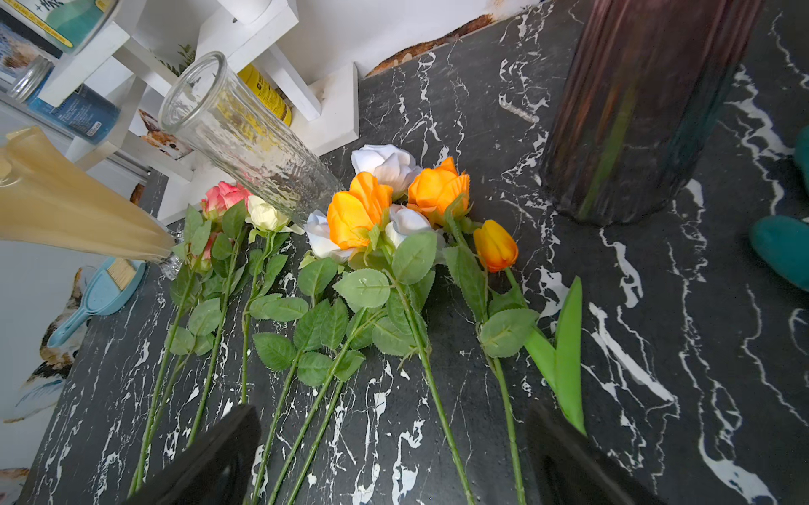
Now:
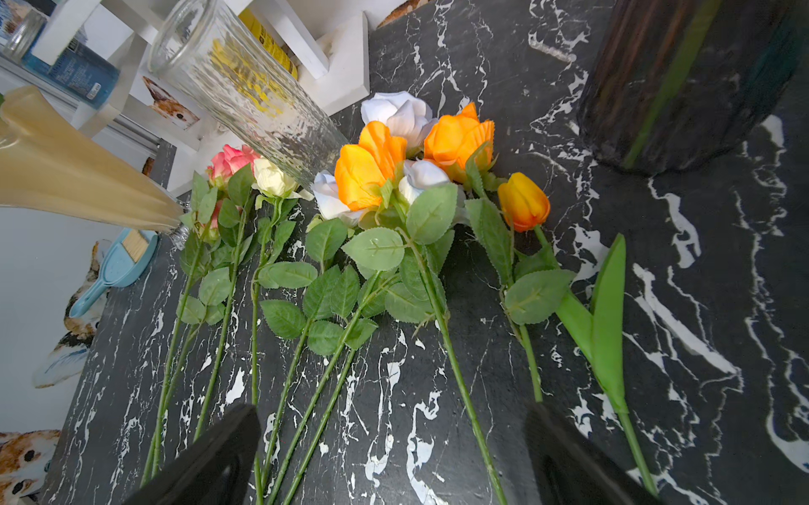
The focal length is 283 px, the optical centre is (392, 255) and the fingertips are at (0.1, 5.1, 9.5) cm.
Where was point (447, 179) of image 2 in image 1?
[428, 226]
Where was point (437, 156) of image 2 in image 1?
[420, 202]
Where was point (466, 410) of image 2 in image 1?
[446, 438]
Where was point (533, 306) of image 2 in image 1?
[504, 342]
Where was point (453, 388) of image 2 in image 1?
[435, 417]
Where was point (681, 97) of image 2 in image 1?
[620, 160]
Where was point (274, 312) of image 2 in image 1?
[265, 345]
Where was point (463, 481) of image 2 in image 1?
out of view
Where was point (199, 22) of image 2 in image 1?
[210, 89]
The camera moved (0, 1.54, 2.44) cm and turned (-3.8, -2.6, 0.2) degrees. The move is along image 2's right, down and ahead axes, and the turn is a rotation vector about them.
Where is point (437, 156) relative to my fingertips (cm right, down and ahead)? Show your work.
Match in image 1: (420, 202)
Lens distortion: small, but non-square pixels can throw off triangulation
Depth ≈ 25.3 cm
Right of the camera ≈ 4.1 cm
Down from the camera ≈ -8.3 cm
Offset = (right, down, depth) - fingertips = (4.1, -8.3, 25.3) - (0.1, 5.1, 9.5) = (4.0, -13.4, 15.8) cm
Is that point where the fingertips would close? no
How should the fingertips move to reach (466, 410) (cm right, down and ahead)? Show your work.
Match in image 1: (446, 438)
Lens distortion: small
Corrected for the turn = (446, 438) rotated by (3.8, 2.6, -0.2) degrees = (458, 414)
Shift in x = 458 - 466 = -8 px, too small to triangulate
Depth ≈ 22.6 cm
Right of the camera ≈ 5.9 cm
Down from the camera ≈ 11.5 cm
Offset = (right, down, depth) - fingertips = (5.9, 11.5, 22.6) - (0.1, 5.1, 9.5) = (5.8, 6.4, 13.1) cm
Is that point where the fingertips would close? no
